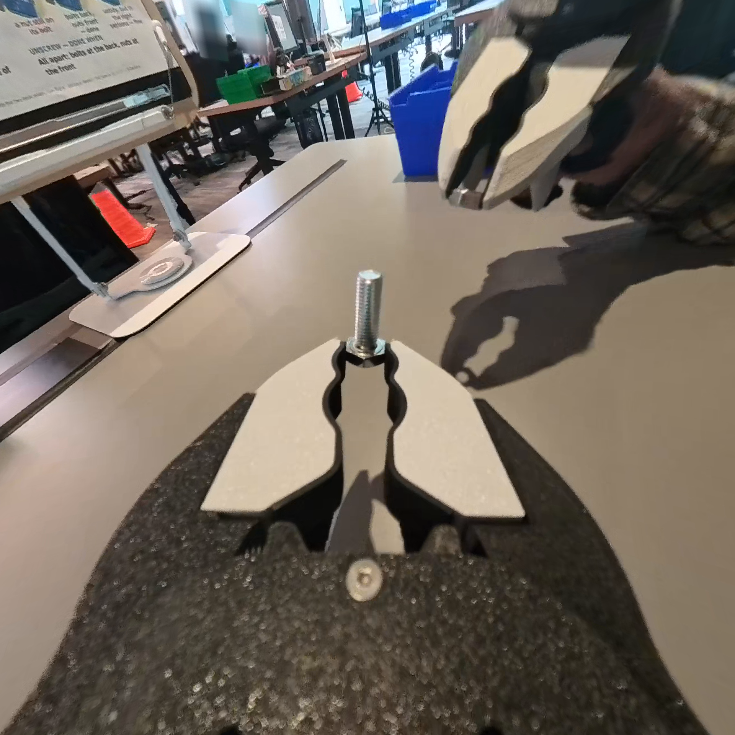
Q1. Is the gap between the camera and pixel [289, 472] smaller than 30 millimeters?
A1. no

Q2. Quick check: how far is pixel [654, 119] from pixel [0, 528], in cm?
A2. 51.8 centimeters

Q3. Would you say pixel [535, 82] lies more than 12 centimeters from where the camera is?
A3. yes

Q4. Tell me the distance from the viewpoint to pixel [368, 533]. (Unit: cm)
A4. 16.9 centimeters

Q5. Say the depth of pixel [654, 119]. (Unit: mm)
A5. 193 millimeters

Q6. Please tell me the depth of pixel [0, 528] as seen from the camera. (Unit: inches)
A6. 8.7 inches

